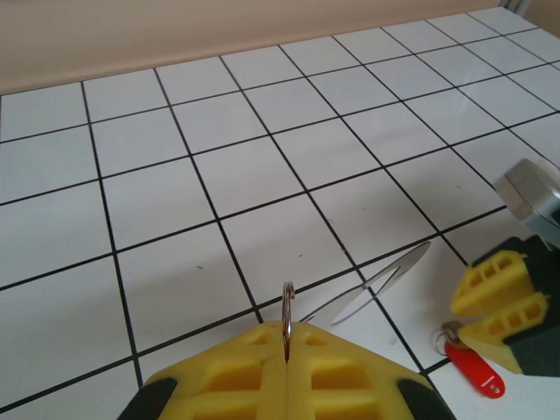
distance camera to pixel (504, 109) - 490 millimetres
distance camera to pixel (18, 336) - 272 millimetres
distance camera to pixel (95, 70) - 511 millimetres
